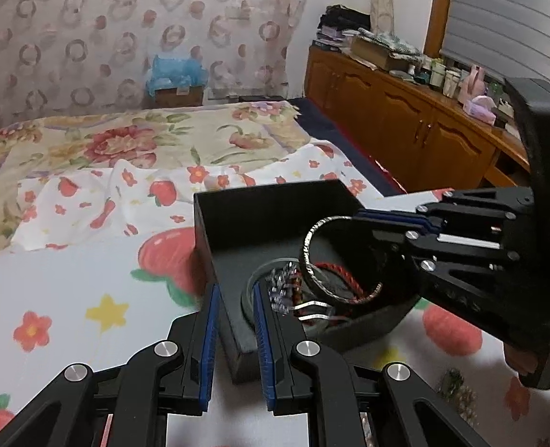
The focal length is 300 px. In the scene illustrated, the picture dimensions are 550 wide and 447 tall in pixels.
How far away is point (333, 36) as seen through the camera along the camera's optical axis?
177.6cm

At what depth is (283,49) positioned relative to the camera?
1859mm

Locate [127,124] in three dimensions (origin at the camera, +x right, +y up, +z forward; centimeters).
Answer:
(-57.2, 39.4, 101.4)

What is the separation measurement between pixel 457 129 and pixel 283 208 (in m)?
1.30

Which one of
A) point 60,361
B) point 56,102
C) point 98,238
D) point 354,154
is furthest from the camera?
point 56,102

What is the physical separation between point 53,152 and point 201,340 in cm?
107.8

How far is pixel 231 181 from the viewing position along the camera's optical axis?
2.174 ft

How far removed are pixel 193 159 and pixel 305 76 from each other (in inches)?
63.83

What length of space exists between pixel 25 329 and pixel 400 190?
3.333 ft

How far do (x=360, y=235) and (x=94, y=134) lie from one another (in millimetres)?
1105

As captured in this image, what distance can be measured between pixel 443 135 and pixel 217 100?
4.895 feet

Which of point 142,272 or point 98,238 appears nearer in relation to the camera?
point 142,272

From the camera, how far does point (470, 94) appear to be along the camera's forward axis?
3.918 feet

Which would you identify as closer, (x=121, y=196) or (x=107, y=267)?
(x=107, y=267)

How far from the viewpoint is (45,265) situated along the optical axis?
0.20 meters

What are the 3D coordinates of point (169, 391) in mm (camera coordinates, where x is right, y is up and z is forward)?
(-27, -46, 67)

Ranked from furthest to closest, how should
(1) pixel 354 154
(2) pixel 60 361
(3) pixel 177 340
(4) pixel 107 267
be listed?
1. (1) pixel 354 154
2. (4) pixel 107 267
3. (2) pixel 60 361
4. (3) pixel 177 340

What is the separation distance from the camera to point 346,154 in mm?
1046

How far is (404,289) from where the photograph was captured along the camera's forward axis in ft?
0.58

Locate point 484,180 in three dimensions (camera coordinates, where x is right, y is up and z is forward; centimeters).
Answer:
(95.8, 18.5, 107.6)

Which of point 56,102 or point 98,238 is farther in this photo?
point 56,102

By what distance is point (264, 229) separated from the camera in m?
0.25

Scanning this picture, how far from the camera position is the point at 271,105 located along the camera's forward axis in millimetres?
1323
